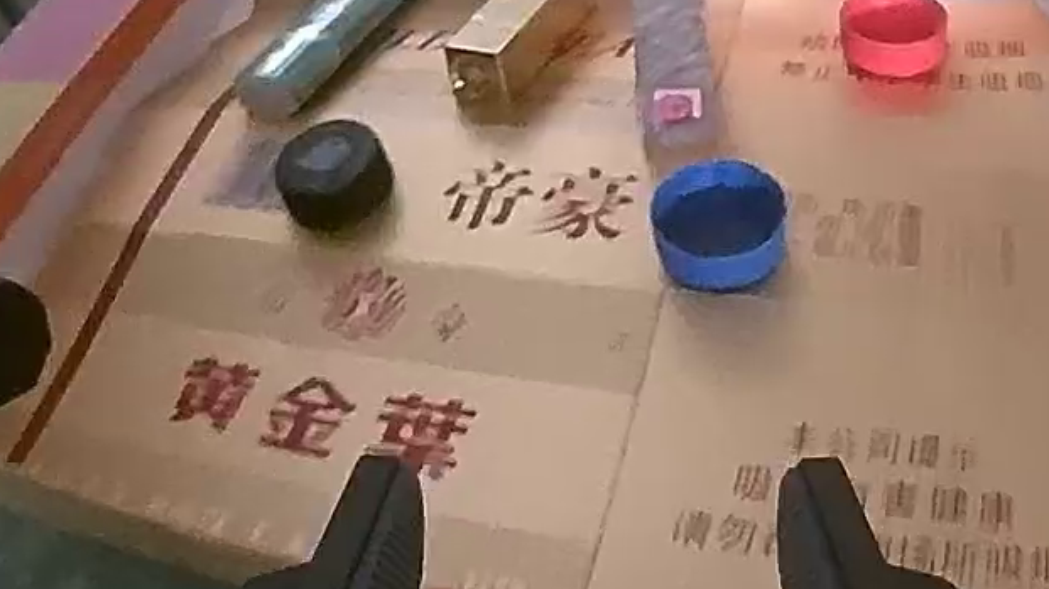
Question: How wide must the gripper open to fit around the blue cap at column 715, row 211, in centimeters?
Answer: Approx. 3.0 cm

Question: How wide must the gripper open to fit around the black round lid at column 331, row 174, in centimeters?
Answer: Approx. 2.9 cm

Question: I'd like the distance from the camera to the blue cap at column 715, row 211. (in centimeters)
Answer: Approx. 23.8 cm

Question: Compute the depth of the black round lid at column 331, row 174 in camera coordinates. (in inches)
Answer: Approx. 10.2 in

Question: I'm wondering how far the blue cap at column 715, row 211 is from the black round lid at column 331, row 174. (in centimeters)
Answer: Approx. 9.7 cm

